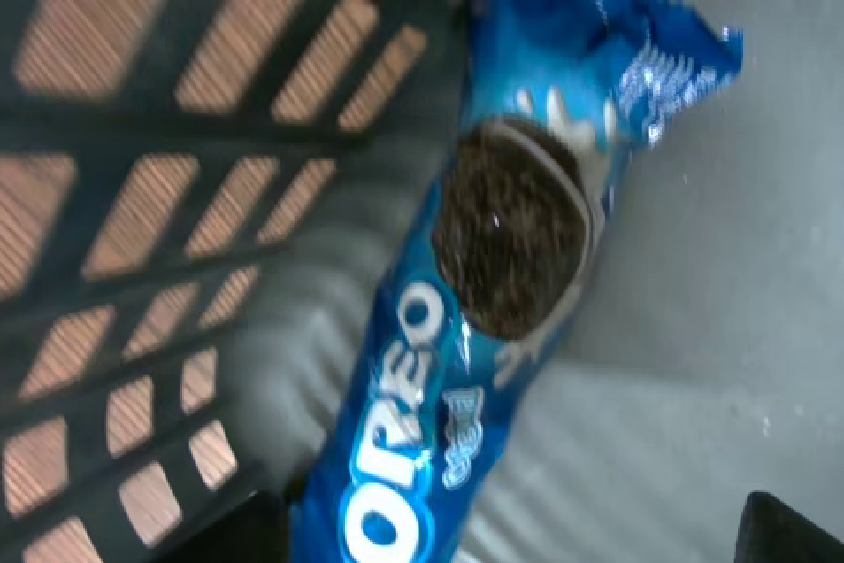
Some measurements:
The photo places the blue packet at a depth of 10.7 centimetres.
Measured left/right from the fingertips, the blue packet sits 1.7 centimetres to the right.
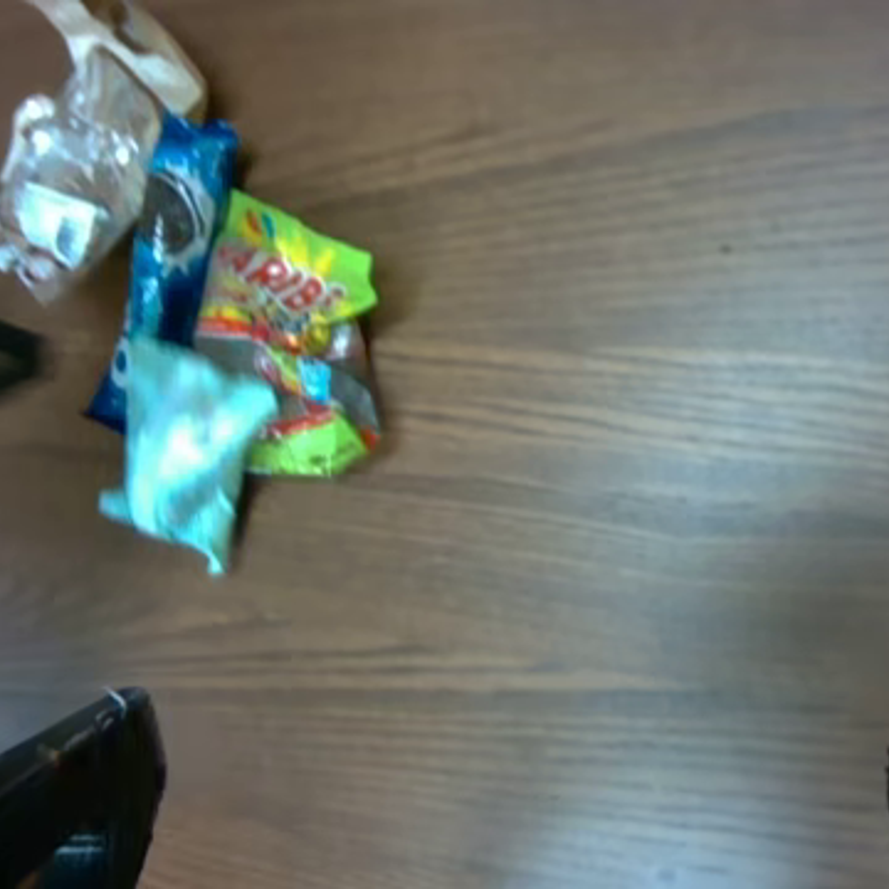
The photo places the blue Oreo pack at a depth of 45.1 centimetres.
Measured left/right from the fingertips, the blue Oreo pack sits 19.2 centimetres to the left.
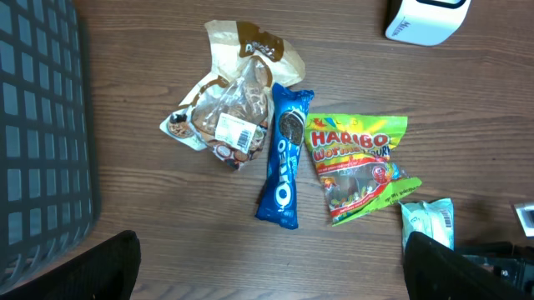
The photo places the grey basket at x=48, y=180 at a depth of 26.7 centimetres.
Measured left/right from the fingertips, the blue packet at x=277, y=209 sits 1.2 centimetres to the right.
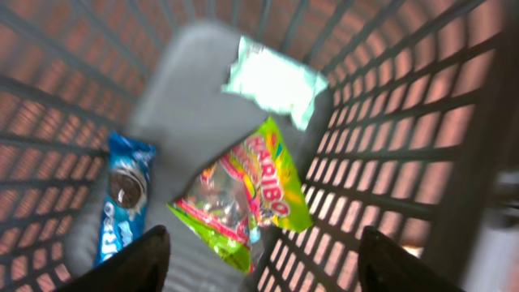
The photo places the blue packet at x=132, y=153 at a depth of 30.1 centimetres.
Measured left/right from the fingertips, the blue packet sits 14.7 centimetres to the left.
